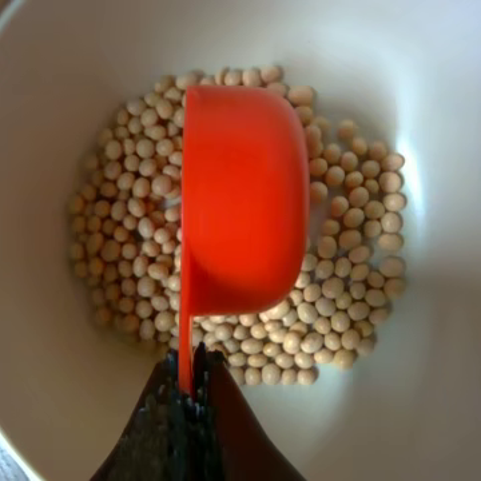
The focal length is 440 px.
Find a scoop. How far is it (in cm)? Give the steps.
Pixel: (245, 186)
Endpoints: (183, 240), (305, 242)
Apparent span = sqrt((305 - 183)^2 + (242 - 240)^2) = 122 px
Actual span: about 2.7 cm
Distance from the camera = focal length * actual span / apparent span = 440 * 2.7 / 122 = 9.7 cm
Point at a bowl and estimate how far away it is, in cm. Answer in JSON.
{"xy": [468, 80], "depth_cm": 11.2}
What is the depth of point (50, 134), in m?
0.13
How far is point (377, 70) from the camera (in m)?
0.13
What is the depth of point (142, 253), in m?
0.16
